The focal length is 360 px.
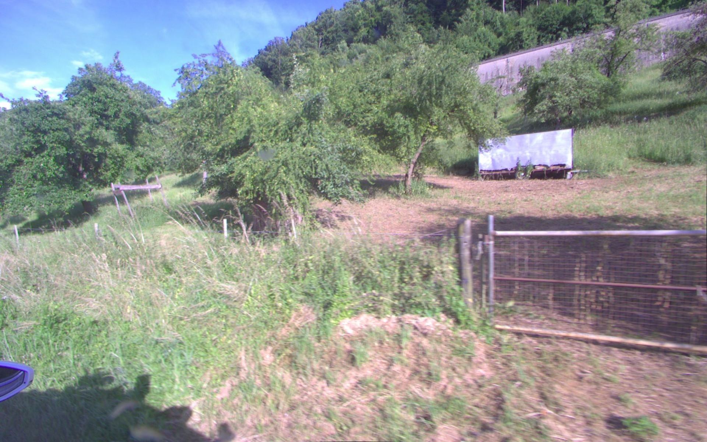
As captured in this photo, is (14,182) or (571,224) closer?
(571,224)

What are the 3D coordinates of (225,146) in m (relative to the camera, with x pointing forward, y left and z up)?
(10.36, 3.69, 2.24)

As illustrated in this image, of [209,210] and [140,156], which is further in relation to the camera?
[140,156]

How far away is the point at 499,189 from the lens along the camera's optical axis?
18.2m

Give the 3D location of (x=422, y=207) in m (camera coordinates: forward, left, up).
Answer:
(15.27, -2.89, 0.81)

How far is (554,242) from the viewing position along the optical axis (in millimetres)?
9125

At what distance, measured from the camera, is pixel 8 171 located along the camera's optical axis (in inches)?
677

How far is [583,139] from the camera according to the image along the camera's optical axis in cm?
2379

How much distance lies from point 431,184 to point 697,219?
1246 cm

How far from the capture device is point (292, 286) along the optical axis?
550cm

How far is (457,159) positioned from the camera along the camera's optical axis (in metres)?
24.0

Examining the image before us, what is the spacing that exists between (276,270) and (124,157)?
757 inches

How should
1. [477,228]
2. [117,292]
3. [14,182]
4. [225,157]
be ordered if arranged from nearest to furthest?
[117,292]
[225,157]
[477,228]
[14,182]

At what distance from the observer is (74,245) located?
8706 mm

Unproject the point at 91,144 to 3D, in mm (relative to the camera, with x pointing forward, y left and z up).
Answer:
(18472, 13390, 4109)

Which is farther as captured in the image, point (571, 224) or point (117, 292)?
point (571, 224)

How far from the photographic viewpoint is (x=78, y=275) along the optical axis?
711cm

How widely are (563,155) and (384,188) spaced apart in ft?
31.7

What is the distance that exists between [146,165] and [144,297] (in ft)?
63.6

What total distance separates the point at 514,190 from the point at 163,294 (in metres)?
16.0

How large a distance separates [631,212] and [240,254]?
11.7 meters

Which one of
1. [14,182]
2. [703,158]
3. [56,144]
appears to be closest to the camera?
[56,144]

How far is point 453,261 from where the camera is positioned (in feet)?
25.7
